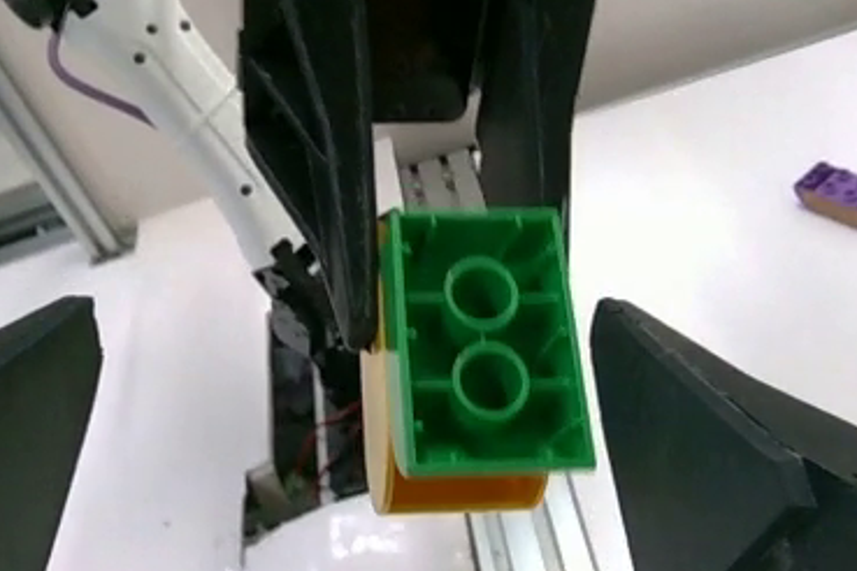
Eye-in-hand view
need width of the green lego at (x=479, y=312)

3.2 centimetres

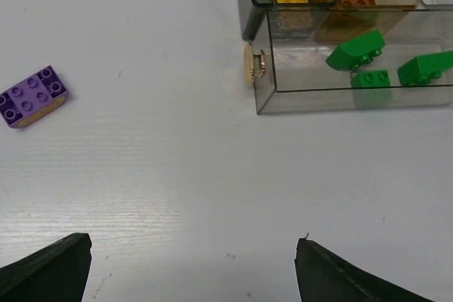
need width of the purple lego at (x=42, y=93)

3.6 centimetres

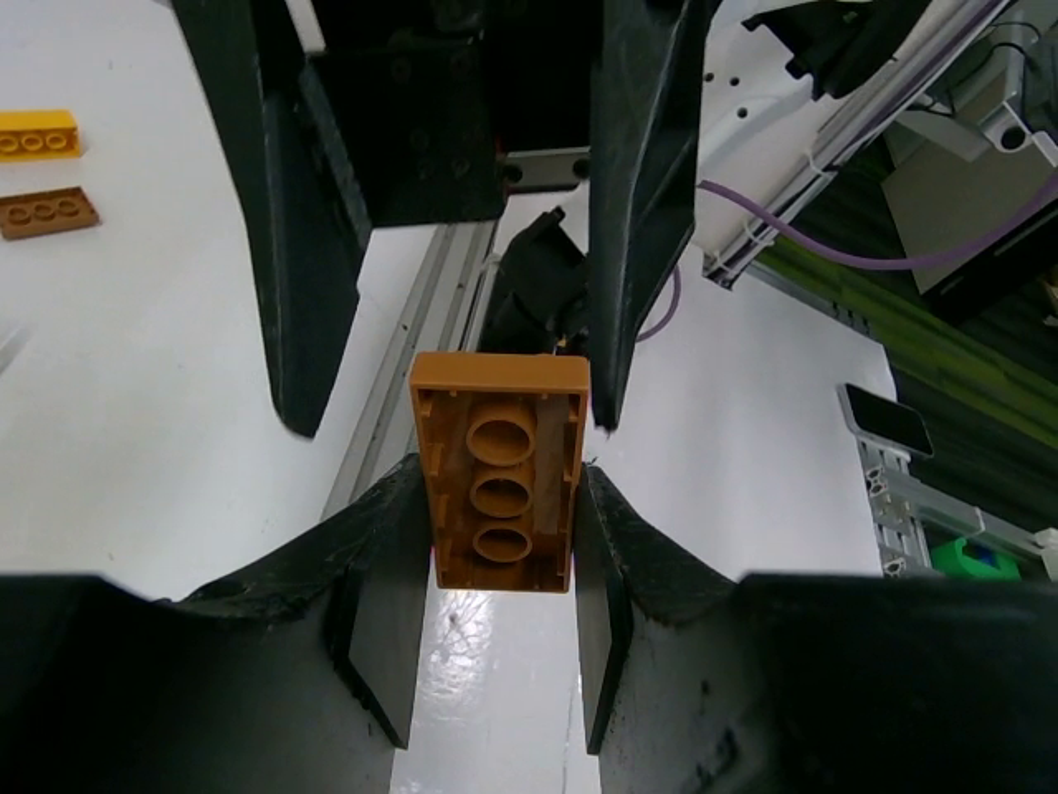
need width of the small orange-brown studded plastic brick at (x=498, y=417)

3.1 centimetres

